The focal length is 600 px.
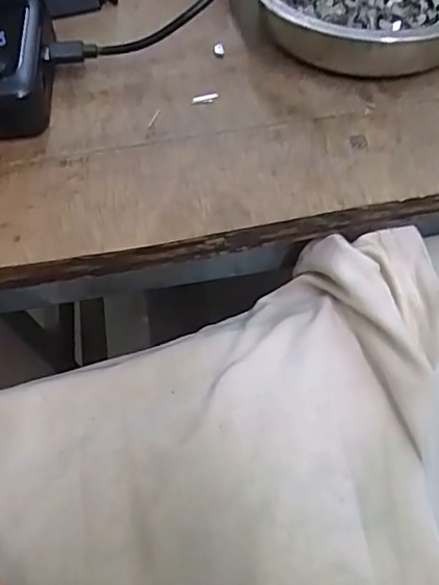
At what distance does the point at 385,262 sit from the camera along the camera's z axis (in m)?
0.244

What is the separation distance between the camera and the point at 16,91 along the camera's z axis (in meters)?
0.249

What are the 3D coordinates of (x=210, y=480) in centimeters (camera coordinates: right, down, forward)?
(-0.3, 6.6, 20.7)

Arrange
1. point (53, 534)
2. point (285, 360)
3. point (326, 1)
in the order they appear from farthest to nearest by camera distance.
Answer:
point (326, 1) → point (285, 360) → point (53, 534)

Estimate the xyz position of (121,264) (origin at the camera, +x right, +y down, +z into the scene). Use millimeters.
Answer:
(-39, -11, 241)

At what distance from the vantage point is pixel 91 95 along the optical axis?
0.920 feet

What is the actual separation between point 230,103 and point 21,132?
92 millimetres

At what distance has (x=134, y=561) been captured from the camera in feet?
0.643

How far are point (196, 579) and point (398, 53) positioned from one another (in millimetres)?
229

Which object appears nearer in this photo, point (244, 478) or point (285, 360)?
point (244, 478)

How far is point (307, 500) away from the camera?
0.201 metres

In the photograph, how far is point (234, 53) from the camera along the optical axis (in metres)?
0.292

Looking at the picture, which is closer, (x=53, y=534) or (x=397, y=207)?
(x=53, y=534)

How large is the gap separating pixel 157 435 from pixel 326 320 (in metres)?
0.084

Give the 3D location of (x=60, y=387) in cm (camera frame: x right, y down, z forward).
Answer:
(-6.5, 3.9, 24.3)

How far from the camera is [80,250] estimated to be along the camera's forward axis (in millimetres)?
233

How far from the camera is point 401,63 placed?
0.270m

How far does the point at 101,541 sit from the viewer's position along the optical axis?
200 millimetres

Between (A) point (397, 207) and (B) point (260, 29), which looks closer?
(A) point (397, 207)

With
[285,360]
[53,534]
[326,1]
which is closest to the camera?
[53,534]

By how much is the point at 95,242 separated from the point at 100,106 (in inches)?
3.04

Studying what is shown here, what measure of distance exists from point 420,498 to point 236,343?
3.61 inches

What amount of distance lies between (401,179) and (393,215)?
0.048ft
